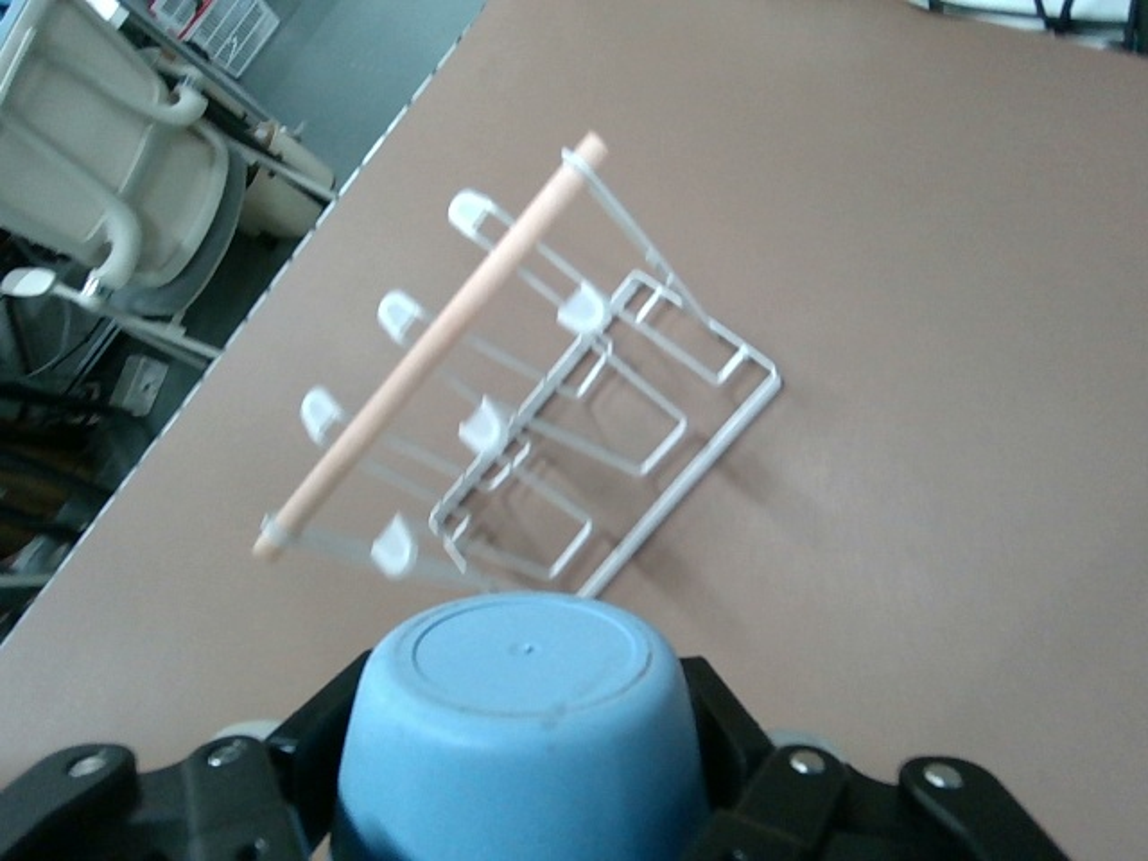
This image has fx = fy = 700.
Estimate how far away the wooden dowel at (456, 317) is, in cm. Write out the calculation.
Physical size ≈ 23.0 cm
Edges: (260, 557), (576, 171)
Size in pixels = sqrt((576 - 260)^2 + (557 - 171)^2) = 499 px
Distance = focal length * physical size / size in pixels = 700 * 23.0 / 499 = 32.3 cm
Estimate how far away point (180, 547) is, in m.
0.647
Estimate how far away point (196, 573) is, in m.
0.624
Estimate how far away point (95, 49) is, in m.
1.242
